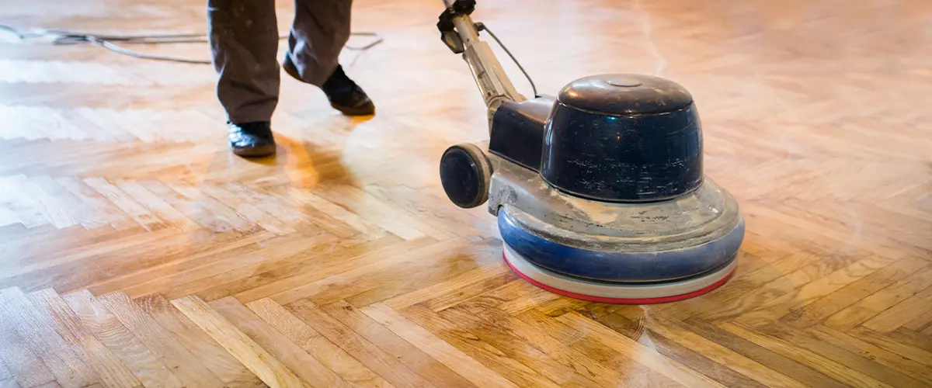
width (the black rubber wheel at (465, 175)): 12 centimeters.
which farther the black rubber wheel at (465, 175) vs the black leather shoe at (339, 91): The black leather shoe.
